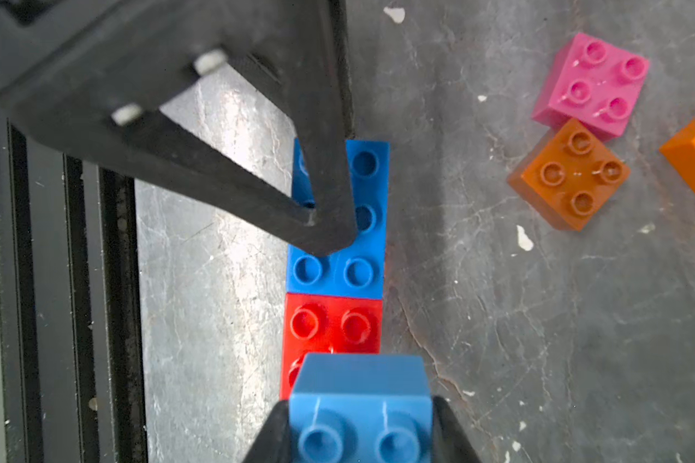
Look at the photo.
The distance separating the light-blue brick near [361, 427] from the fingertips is 1.7 centimeters.
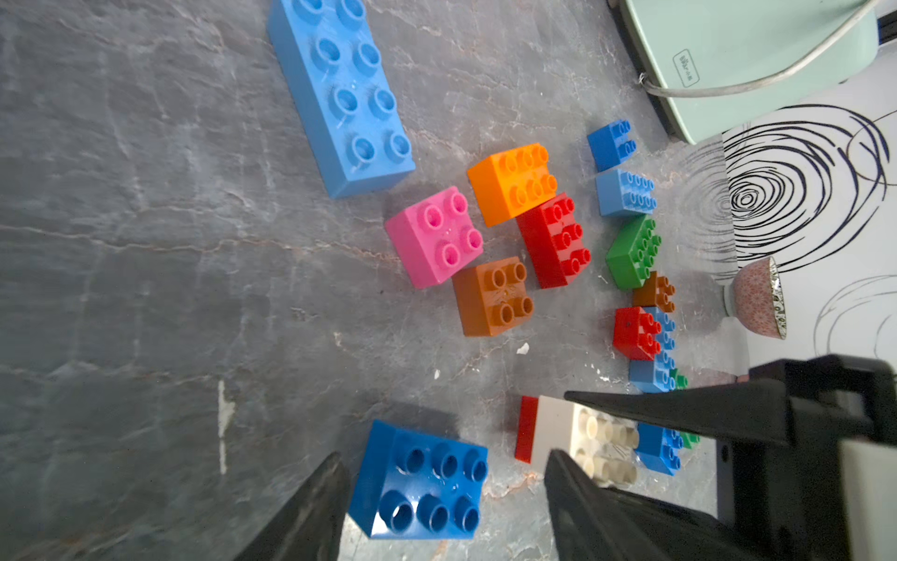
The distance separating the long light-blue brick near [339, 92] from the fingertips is 11.8 centimeters.
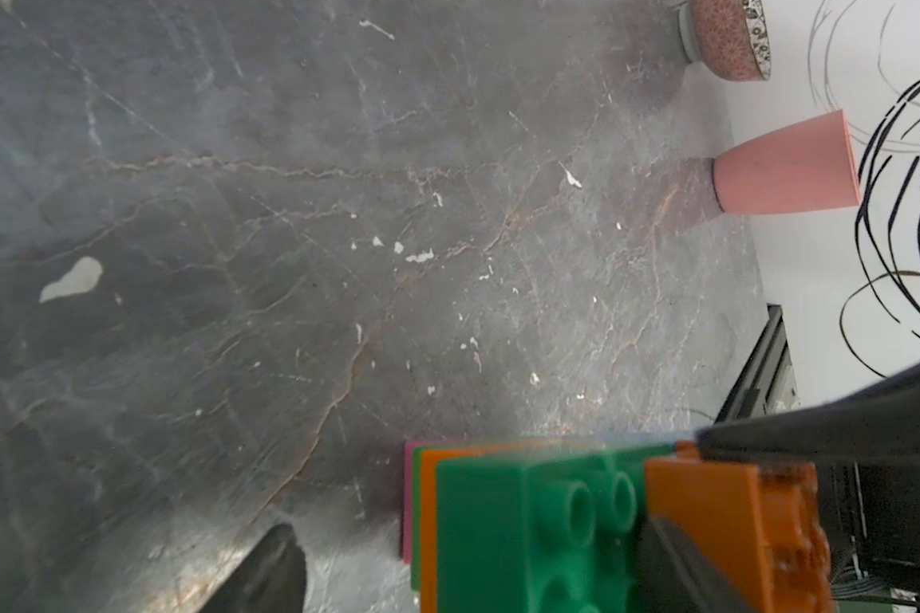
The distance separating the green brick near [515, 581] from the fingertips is 1.5 centimeters.
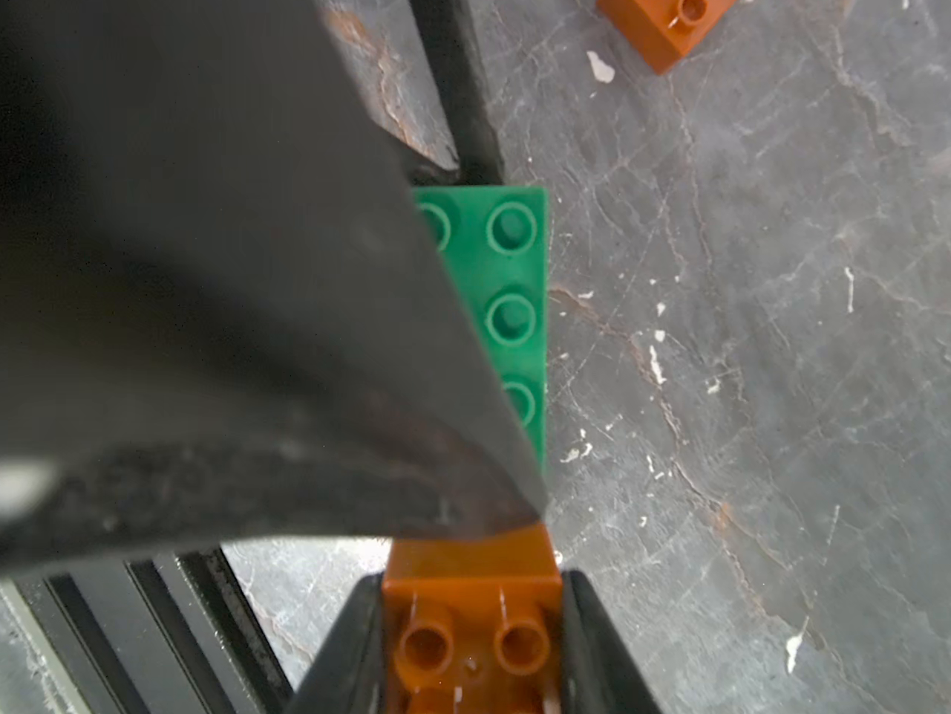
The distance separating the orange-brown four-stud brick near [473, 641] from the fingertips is 1.3 centimeters.
